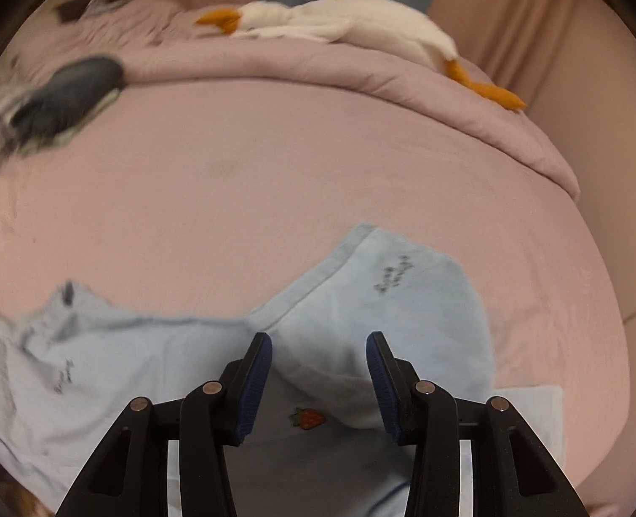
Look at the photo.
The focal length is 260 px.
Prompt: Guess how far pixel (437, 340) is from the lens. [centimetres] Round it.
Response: 15 centimetres, roughly.

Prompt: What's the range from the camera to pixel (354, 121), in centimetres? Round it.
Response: Depth: 35 centimetres.

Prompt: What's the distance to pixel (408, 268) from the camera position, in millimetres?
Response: It's about 183 millimetres away.

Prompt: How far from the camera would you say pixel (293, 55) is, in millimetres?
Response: I'd estimate 385 millimetres.

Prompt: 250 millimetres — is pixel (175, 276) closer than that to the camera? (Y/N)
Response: Y.

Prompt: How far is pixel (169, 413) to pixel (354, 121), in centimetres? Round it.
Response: Just about 40 centimetres.

